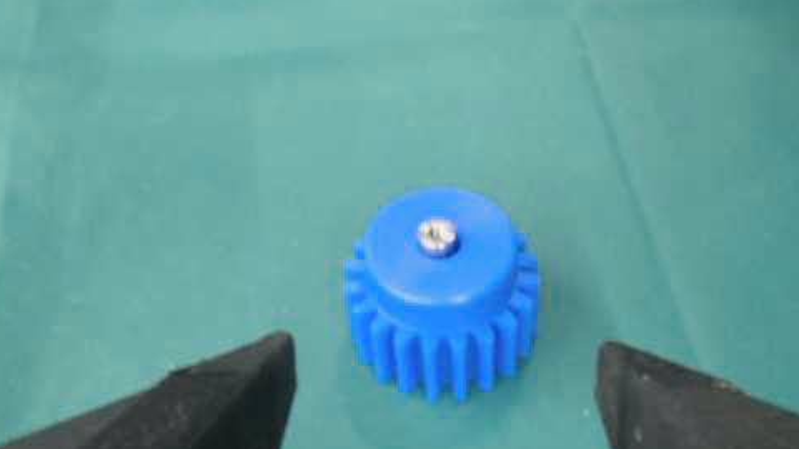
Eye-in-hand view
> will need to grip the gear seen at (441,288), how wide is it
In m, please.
roughly 0.063 metres
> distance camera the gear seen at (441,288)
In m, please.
roughly 0.332 metres
